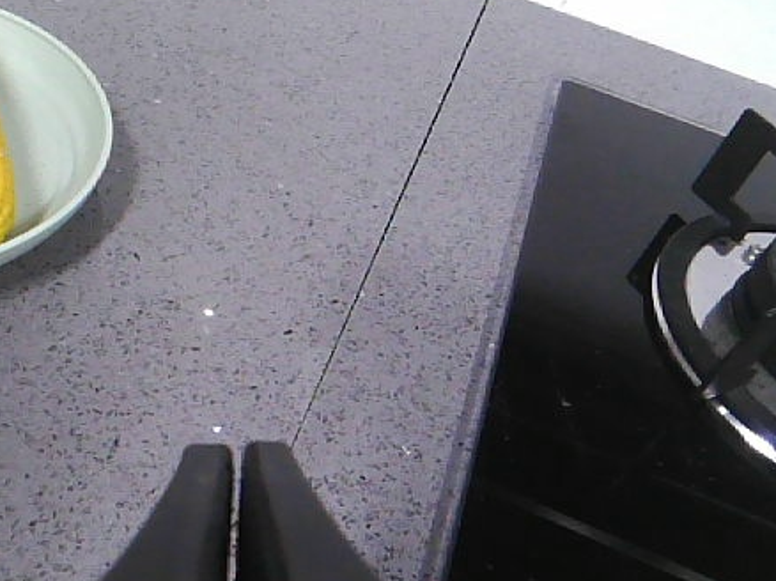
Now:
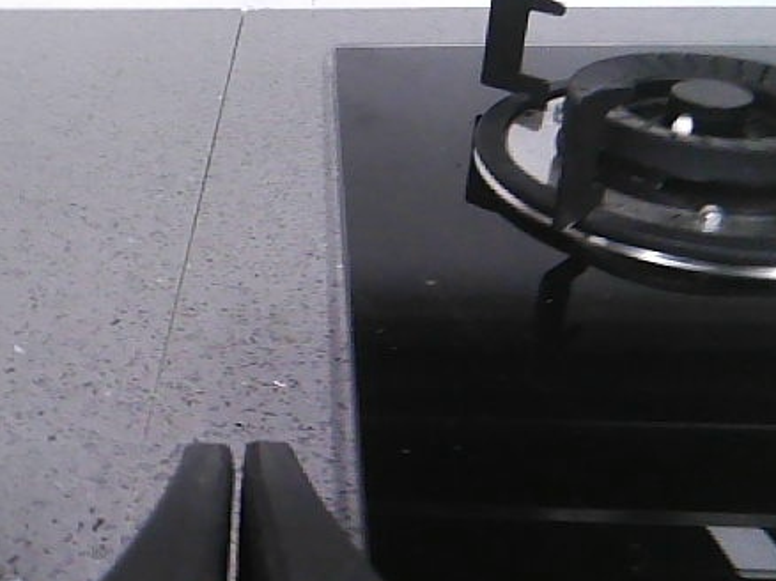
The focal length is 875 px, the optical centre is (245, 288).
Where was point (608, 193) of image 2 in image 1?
[759, 374]
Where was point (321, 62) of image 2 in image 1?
[546, 89]
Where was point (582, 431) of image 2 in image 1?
out of view
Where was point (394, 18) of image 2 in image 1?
[635, 55]
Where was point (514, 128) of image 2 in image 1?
[702, 253]
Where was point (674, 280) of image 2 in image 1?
[775, 482]
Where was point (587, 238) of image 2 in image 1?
[716, 405]
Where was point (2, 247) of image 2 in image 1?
[212, 211]
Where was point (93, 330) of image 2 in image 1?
[268, 333]
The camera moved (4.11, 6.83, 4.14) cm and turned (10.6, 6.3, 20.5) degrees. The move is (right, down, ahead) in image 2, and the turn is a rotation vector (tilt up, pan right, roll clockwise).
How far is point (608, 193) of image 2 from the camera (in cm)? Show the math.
Match in image 1: (759, 374)
Lens distortion: too large to triangulate
Estimated depth ≈ 33.1 cm
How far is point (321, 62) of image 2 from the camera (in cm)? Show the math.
Match in image 1: (546, 89)
Lens distortion: small
Without the rotation = (546, 89) rotated by (-10.6, -6.3, -20.5) degrees = (381, 184)
Shift in y = 184 − 62 = 122 px
Pixels from centre = 184 − 288 = -104 px
Depth = (focal length × move down − pixels from centre × move ahead) ÷ shift = (875 × 6.83 − (-104) × 4.14) ÷ 122 = (5976.25 − (-430.56)) ÷ 122 = 6406.81 ÷ 122 = 52.5 cm
